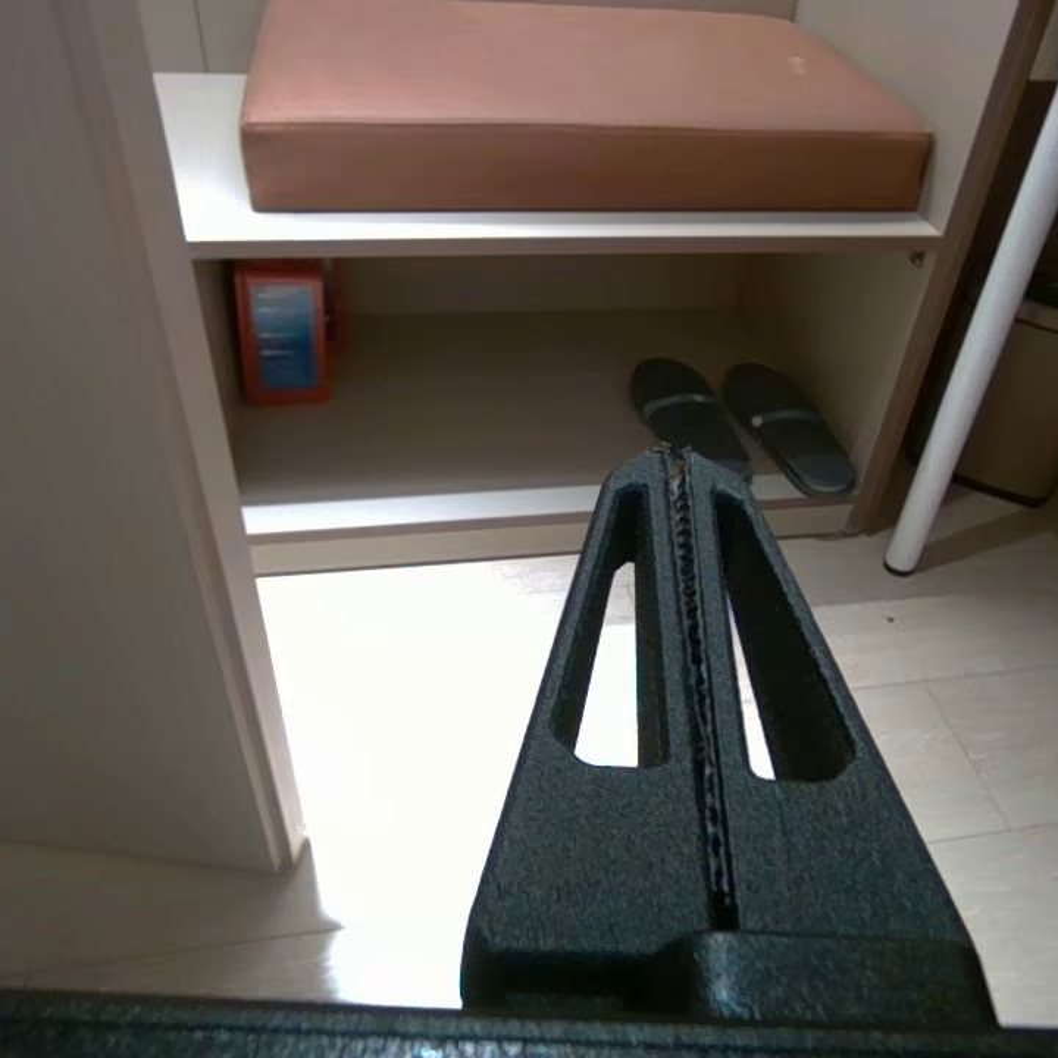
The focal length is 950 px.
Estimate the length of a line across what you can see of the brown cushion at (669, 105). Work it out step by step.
True span ~ 69.4 cm
Opposite edges: (244, 105), (905, 105)
Span in pixels = 905 - 244 = 661 px
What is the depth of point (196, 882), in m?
0.863
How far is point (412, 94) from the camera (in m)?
0.925
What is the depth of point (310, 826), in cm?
91.0
